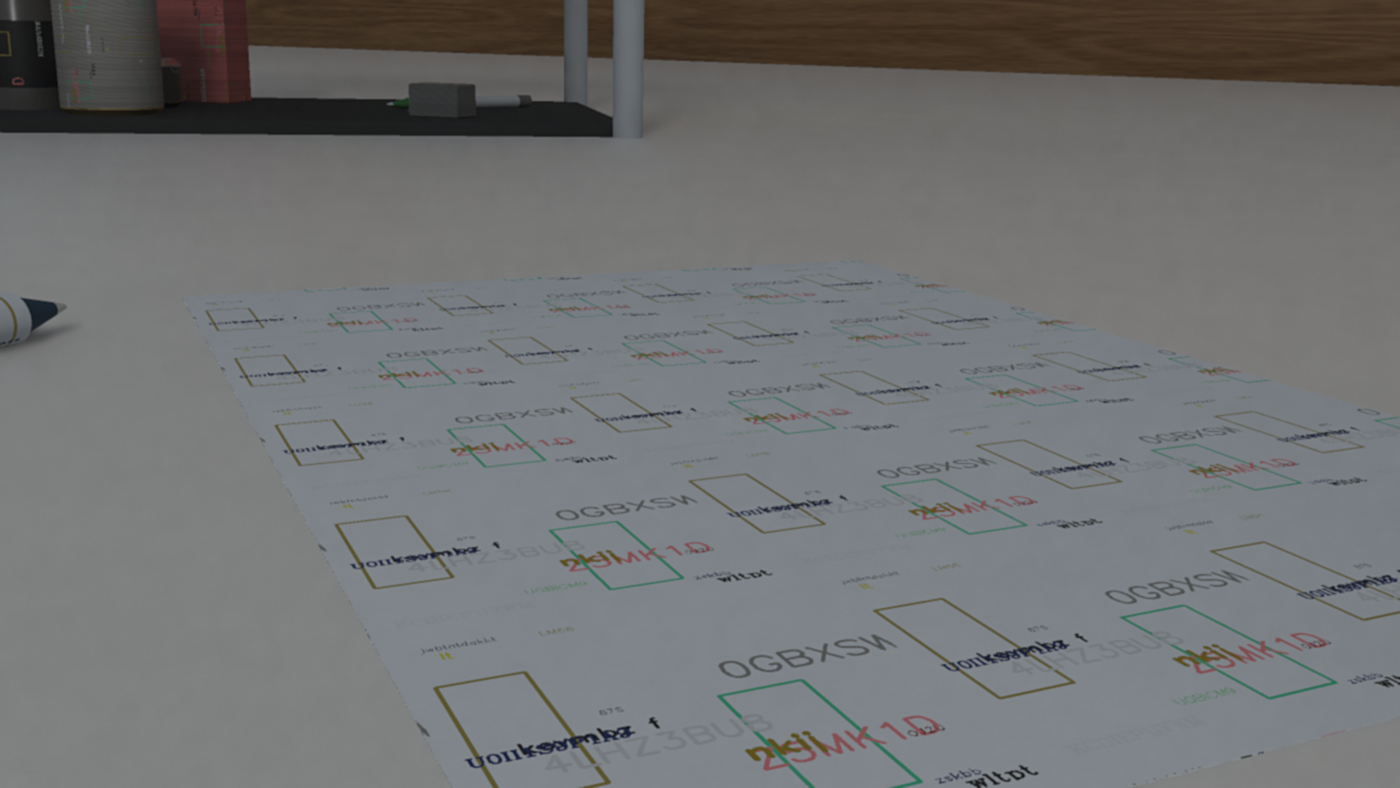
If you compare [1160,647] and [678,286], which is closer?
[1160,647]

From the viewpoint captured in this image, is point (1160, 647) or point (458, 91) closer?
point (1160, 647)

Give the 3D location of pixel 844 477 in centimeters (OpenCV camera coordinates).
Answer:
(2.4, 1.4, 23.2)

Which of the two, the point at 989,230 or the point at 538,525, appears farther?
the point at 989,230

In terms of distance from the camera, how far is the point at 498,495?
0.22 metres

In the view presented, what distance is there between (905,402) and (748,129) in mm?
829

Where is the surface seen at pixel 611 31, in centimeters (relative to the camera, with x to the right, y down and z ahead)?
(-24.2, -99.0, 380.9)

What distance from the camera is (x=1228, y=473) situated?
23.9cm

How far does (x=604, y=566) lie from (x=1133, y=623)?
0.229ft

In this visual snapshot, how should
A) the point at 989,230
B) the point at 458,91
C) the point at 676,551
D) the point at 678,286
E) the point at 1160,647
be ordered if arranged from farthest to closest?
1. the point at 458,91
2. the point at 989,230
3. the point at 678,286
4. the point at 676,551
5. the point at 1160,647

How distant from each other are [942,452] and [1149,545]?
50mm

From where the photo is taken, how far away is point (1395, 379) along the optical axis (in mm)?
311

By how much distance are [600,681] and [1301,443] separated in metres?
0.16

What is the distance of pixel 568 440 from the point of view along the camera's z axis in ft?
0.82

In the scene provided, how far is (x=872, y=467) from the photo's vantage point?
0.780 feet

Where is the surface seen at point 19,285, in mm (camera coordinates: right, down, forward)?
(-187, -30, 384)

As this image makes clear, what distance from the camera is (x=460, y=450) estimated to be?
242mm

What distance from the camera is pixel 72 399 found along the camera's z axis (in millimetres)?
270

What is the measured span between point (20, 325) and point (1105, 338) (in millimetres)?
254

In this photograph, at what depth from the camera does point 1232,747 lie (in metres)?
0.15

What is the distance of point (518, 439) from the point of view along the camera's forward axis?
249mm

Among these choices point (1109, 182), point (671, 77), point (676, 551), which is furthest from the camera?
point (671, 77)

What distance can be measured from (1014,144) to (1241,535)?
0.82 metres
